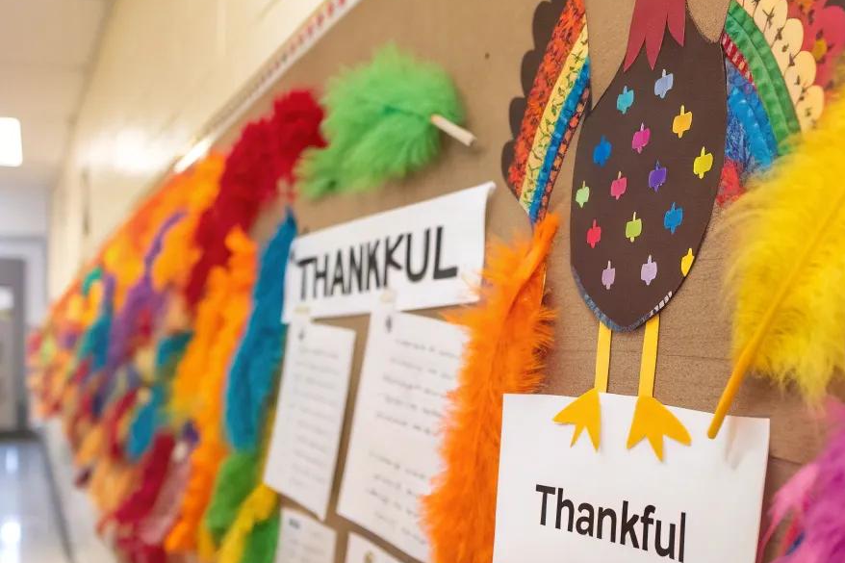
Looking at this photo, what's the depth of the orange craft feather @ (x=479, y=413)? Use m. Round it. Answer in JSON. -> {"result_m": 0.83}
Give me the longest visible dimension of the handwritten note paper @ (x=397, y=424). Use m. Round it. Answer in JSON. -> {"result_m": 0.25}
